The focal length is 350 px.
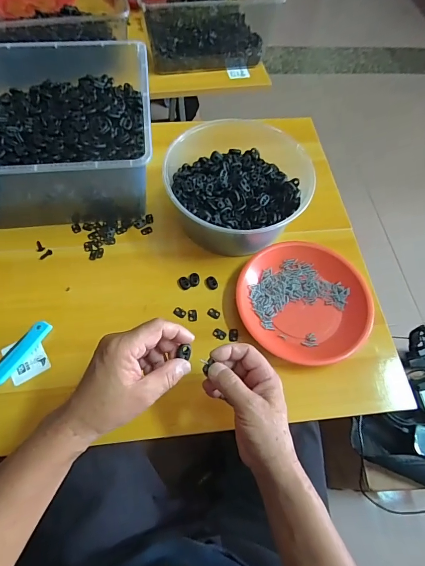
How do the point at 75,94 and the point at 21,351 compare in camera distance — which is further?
the point at 75,94

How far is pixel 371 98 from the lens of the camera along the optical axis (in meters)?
1.64

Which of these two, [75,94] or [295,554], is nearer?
[295,554]

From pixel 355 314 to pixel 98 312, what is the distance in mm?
375

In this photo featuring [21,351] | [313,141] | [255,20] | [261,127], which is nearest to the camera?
[21,351]

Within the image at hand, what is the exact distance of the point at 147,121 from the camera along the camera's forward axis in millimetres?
499

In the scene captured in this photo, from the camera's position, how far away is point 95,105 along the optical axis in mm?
578

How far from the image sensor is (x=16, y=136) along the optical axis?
0.55m

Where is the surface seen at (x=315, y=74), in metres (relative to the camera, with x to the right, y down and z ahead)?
(0.500, -1.013, 1.702)

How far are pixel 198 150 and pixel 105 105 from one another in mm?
167

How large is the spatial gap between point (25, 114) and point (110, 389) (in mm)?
522

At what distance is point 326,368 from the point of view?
47.9cm

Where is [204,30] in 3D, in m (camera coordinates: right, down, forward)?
(-0.020, -0.616, 0.853)

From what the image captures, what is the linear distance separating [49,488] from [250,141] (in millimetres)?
553

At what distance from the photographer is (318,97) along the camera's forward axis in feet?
5.73

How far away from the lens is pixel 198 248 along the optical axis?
1.868ft

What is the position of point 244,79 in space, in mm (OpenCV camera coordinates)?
(76, -480, 825)

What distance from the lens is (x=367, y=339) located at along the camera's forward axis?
49.0cm

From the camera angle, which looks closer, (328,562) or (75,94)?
(328,562)

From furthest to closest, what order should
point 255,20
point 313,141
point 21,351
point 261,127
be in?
point 255,20 → point 313,141 → point 261,127 → point 21,351

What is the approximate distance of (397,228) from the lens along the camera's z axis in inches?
51.48

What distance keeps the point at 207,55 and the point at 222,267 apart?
57.6cm

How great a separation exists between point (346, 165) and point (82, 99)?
1.58 m
